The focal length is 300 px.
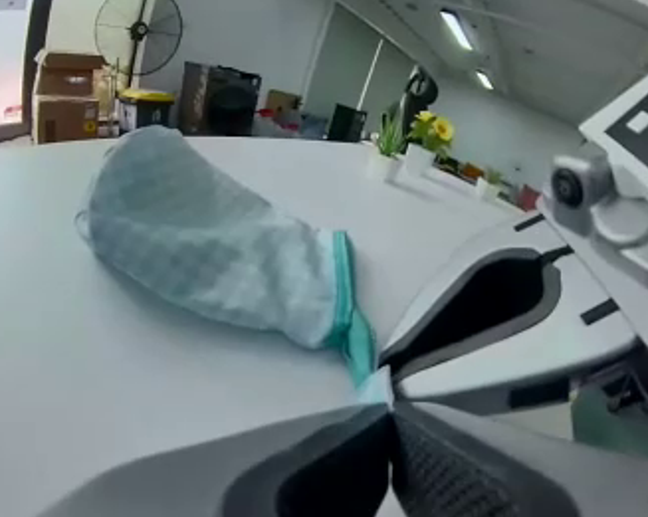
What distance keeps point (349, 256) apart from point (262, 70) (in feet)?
12.445

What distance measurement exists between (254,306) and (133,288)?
0.075 metres

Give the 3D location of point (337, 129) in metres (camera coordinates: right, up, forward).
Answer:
(0.170, 1.988, 4.407)

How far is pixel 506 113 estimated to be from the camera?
4846mm

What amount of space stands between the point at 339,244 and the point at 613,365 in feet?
0.655

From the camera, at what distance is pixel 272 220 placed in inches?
9.40

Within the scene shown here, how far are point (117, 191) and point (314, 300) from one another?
0.135 metres

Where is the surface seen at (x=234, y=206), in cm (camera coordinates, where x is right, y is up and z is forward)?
(-7.0, 4.0, 23.2)

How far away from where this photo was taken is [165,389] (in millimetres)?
122

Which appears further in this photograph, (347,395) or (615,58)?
(615,58)

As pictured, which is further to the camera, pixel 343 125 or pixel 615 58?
pixel 343 125

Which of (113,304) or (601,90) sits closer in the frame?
(113,304)

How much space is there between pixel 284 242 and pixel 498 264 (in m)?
0.142

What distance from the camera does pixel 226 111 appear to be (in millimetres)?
2643

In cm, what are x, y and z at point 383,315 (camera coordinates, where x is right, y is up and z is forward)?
(4.2, -4.1, 20.7)

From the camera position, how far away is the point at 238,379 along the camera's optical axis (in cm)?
13.7

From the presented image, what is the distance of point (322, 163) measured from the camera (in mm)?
541

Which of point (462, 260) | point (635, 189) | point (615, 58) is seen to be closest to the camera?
point (635, 189)

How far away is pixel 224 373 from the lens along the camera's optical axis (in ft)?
0.452

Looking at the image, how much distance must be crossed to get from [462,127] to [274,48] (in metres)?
4.041

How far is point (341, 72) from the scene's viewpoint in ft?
13.509

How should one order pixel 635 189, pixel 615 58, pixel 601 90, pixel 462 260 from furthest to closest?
pixel 601 90 → pixel 615 58 → pixel 462 260 → pixel 635 189

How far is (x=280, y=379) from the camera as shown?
0.142 metres
